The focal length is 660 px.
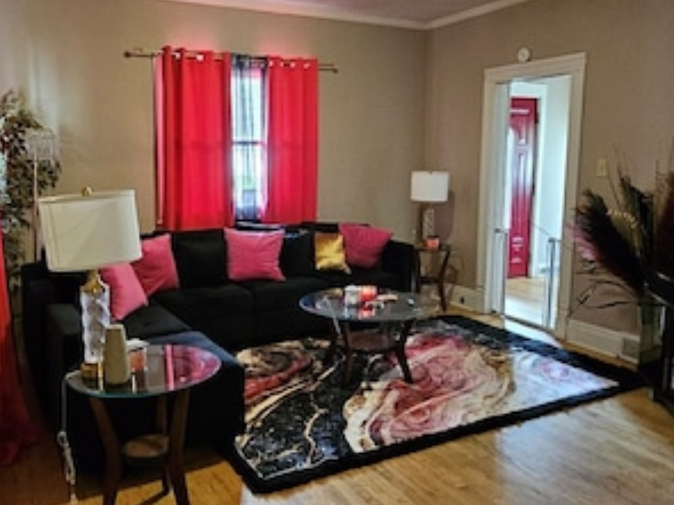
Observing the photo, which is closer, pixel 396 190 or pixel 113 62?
pixel 113 62

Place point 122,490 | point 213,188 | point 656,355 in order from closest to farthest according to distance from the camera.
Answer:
point 122,490 < point 656,355 < point 213,188

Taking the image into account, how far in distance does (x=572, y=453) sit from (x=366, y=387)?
45.2 inches

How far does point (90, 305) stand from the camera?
234 cm

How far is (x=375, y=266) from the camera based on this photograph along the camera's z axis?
530 centimetres

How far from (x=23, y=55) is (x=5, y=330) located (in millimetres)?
2227

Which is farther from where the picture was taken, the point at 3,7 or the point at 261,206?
the point at 261,206

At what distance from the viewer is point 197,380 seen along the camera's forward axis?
91.1 inches

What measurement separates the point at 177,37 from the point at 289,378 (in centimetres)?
266

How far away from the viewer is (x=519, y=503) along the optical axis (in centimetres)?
264

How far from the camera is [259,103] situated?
5.15 metres

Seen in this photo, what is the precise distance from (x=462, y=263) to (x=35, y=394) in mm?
3622

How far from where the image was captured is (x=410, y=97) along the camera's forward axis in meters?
6.00

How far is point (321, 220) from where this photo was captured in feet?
18.8

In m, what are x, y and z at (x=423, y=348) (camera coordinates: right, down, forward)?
(0.58, 0.65, 4.54)

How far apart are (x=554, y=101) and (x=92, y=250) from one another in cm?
599

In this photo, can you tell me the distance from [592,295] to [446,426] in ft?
6.48

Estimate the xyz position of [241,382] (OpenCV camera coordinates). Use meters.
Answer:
(-0.44, 0.59, 2.96)

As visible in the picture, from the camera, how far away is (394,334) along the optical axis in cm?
395

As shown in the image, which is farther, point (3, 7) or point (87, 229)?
point (3, 7)

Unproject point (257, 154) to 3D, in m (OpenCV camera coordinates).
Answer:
(-0.64, -0.78, 5.21)

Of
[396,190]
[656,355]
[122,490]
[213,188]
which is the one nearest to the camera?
[122,490]

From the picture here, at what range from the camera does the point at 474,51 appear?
5.49 m
